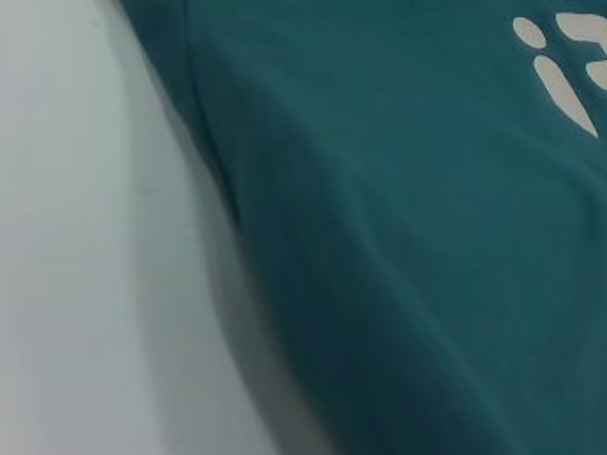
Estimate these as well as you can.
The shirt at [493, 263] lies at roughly 26 cm from the camera.
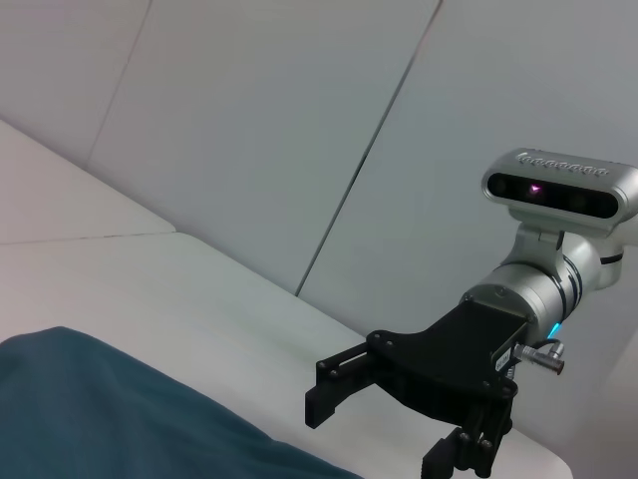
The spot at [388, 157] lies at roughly 80 cm from the camera.
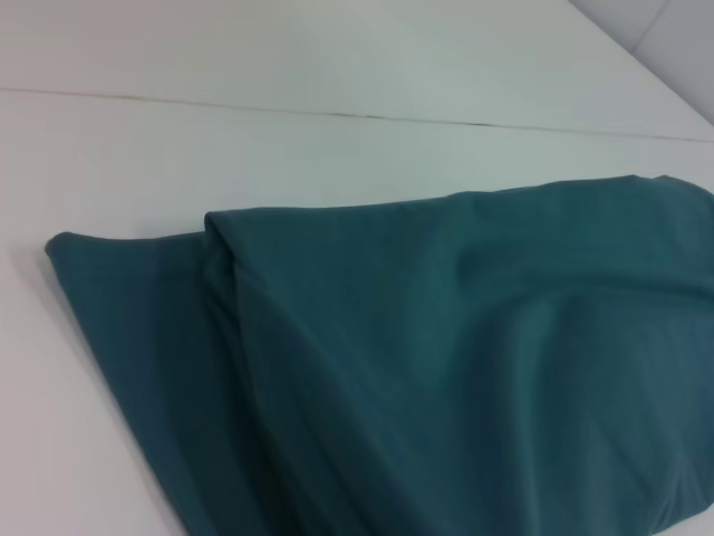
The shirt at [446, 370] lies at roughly 32 cm from the camera.
